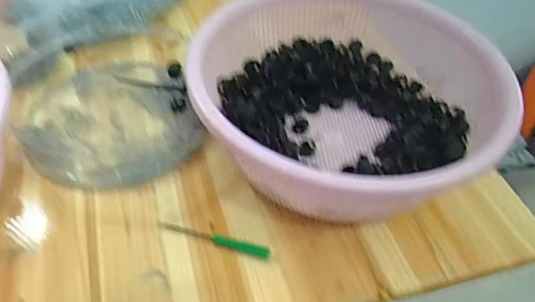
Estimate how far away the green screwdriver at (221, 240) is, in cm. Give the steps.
Edges: (159, 225), (270, 254)
True span parallel to the image plane ~ 9.7 cm
Span in pixels = sqrt((270 - 159)**2 + (254 - 225)**2) = 115 px
Focal length ~ 460 px
Distance from the camera = focal length * true span / span in pixels = 460 * 9.7 / 115 = 38.8 cm
